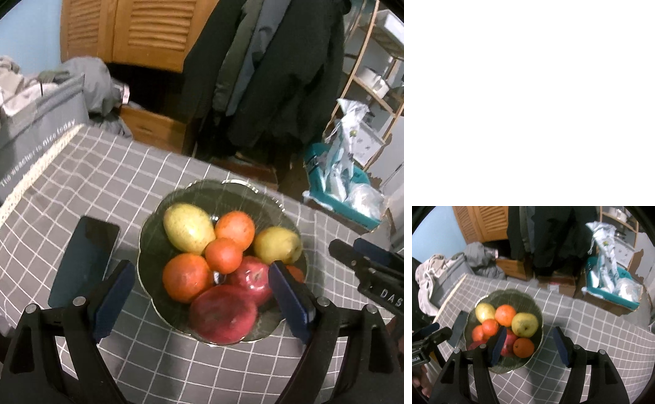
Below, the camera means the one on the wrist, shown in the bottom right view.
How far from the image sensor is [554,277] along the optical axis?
684mm

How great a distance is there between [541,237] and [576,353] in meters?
0.438

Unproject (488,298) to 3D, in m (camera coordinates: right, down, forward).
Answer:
(-0.140, -0.021, 0.295)

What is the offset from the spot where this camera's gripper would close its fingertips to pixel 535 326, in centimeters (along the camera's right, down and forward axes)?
(1.0, 1.0, 6.6)

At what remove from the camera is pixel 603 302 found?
348 millimetres

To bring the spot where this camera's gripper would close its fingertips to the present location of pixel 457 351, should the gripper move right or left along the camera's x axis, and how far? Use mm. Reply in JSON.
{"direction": "left", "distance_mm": 64}

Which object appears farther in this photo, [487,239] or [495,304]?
[487,239]

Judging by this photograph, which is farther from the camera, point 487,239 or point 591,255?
point 487,239

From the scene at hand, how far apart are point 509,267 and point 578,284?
60.3 centimetres

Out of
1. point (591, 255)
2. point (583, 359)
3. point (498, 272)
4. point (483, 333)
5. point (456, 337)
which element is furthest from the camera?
point (498, 272)

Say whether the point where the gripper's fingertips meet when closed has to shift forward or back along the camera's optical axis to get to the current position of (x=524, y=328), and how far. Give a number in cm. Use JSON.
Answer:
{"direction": "forward", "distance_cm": 5.9}

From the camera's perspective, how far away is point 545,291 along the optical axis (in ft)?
1.001

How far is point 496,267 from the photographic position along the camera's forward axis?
2.724ft

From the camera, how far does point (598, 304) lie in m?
0.376

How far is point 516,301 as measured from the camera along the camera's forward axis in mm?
310

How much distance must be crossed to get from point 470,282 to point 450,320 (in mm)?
220

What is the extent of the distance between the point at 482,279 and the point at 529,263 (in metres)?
0.481

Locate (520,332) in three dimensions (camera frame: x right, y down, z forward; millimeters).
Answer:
(-19, 58, 189)

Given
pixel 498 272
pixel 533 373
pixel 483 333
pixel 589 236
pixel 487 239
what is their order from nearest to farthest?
pixel 533 373, pixel 483 333, pixel 589 236, pixel 487 239, pixel 498 272

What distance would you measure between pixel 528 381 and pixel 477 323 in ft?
0.755

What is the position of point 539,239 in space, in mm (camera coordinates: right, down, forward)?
(46, -296, 351)

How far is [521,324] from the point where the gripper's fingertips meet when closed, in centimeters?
6.5

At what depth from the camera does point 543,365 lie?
0.613ft

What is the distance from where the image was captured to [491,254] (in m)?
0.696

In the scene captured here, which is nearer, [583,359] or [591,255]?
[583,359]

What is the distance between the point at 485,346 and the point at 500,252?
0.993 m

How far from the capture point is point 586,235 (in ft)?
0.948
